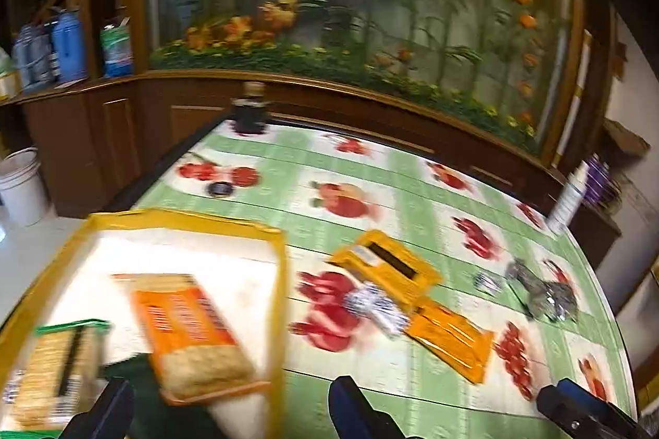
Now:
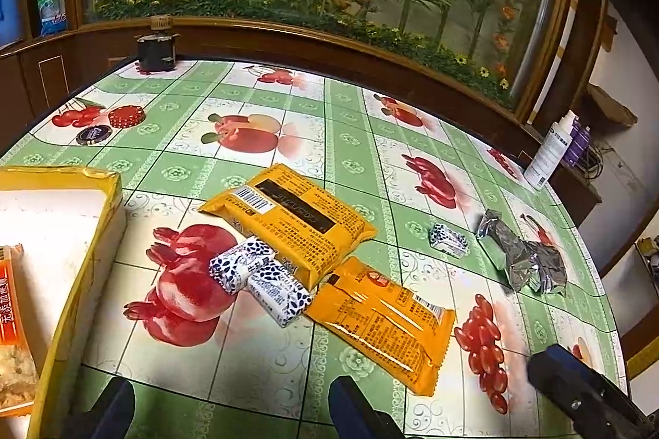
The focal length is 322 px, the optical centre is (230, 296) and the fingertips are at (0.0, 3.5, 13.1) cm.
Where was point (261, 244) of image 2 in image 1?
[376, 287]
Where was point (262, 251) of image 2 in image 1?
[378, 292]
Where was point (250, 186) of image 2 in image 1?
[361, 245]
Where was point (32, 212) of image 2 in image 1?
[197, 250]
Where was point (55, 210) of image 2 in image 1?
[221, 251]
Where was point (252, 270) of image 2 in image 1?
[373, 303]
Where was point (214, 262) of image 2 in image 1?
[346, 297]
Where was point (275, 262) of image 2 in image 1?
[387, 299]
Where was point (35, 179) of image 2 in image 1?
[206, 225]
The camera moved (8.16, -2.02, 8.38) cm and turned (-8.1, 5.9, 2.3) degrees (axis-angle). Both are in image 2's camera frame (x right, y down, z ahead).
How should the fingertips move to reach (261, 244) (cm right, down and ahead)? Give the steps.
Same point in image 1: (376, 287)
Lens distortion: too large to triangulate
Depth: about 18.6 cm
Right of the camera = (x - centre x) * depth / focal length = (261 - 230) * 18.6 / 322 = 1.8 cm
Down from the camera = (y - centre y) * depth / focal length = (244 - 296) * 18.6 / 322 = -3.0 cm
From the fingertips = (right, down, depth) - fingertips = (1.8, -3.0, 18.6) - (0.0, 3.5, 13.1) = (1.8, -6.5, 5.5) cm
If I closed now, would that point be between the fingertips? no
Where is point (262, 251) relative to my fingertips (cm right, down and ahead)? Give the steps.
Same point in image 1: (378, 292)
Lens distortion: too large to triangulate
Depth: about 18.2 cm
Right of the camera = (x - centre x) * depth / focal length = (262 - 230) * 18.2 / 322 = 1.8 cm
Down from the camera = (y - centre y) * depth / focal length = (251 - 296) * 18.2 / 322 = -2.5 cm
From the fingertips = (right, down, depth) - fingertips = (1.8, -2.5, 18.2) - (0.0, 3.5, 13.1) = (1.8, -6.0, 5.1) cm
If I closed now, would that point be between the fingertips? no
